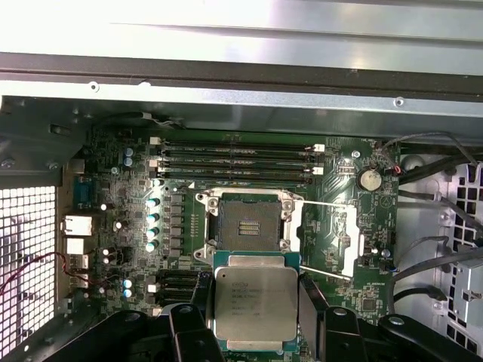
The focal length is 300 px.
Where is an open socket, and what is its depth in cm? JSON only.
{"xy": [245, 226], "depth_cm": 28.6}
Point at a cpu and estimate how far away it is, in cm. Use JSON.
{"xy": [256, 305], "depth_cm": 15.1}
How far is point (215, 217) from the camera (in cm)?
28.6
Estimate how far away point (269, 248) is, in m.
0.29
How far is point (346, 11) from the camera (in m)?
0.31
